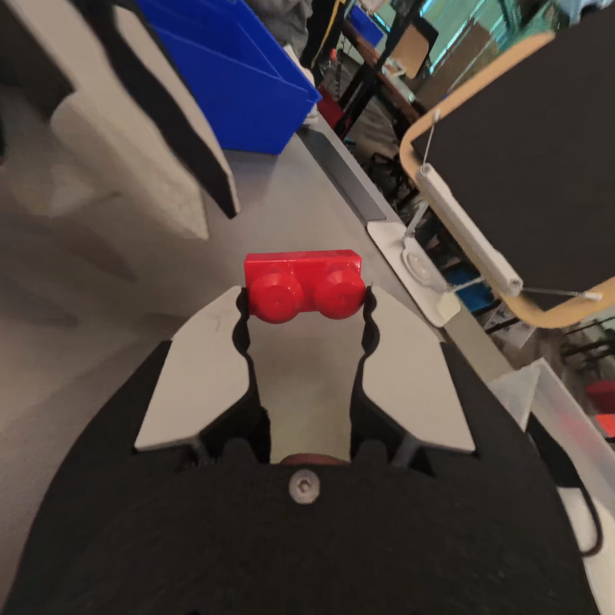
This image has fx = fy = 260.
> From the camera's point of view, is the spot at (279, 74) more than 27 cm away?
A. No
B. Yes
B. Yes
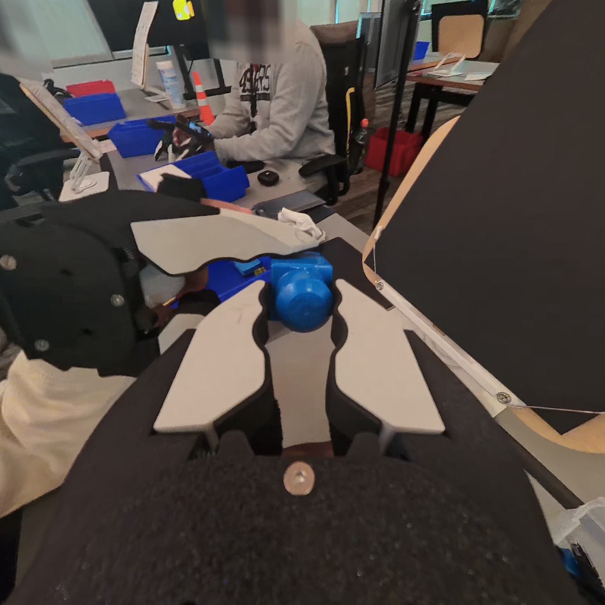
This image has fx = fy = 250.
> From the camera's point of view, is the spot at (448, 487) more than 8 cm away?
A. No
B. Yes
A. No
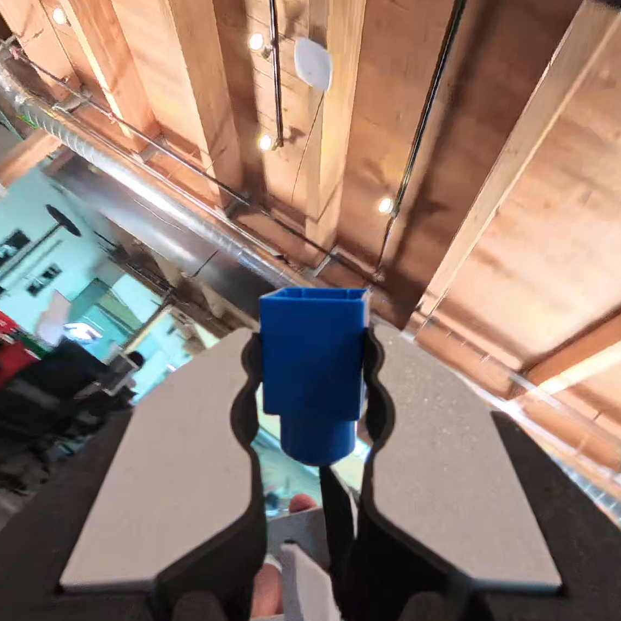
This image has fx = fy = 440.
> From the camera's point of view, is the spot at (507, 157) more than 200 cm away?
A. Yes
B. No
A. Yes
